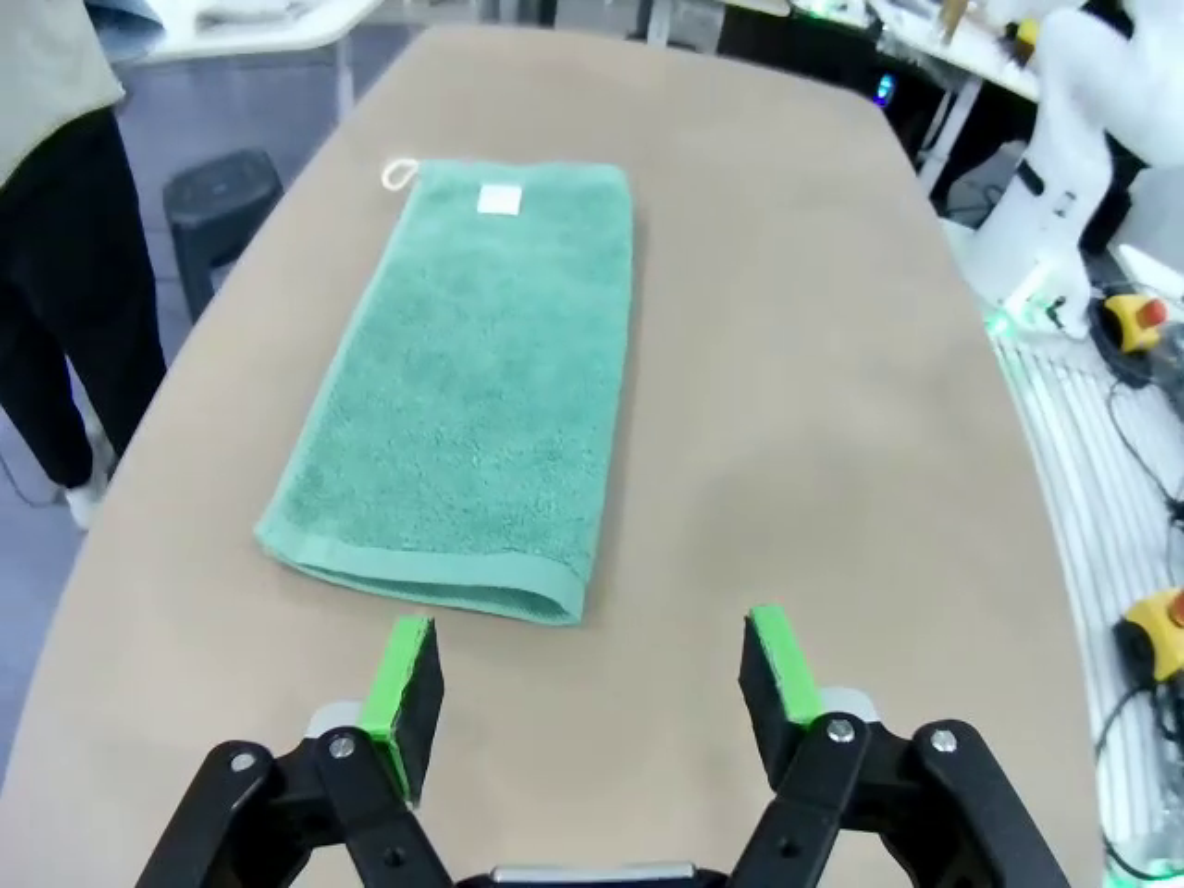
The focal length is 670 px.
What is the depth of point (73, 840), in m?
0.21
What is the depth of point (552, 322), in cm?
42.8
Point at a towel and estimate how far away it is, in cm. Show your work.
Position in the image: (465, 380)
Edge pixels: (337, 351), (621, 402)
Size in pixels = √((621 − 337)² + (402 − 351)²) = 289 px
Actual size ≈ 17.8 cm
Depth = focal length × actual size ÷ size in pixels = 670 × 17.8 ÷ 289 = 41.3 cm
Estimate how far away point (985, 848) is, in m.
0.07
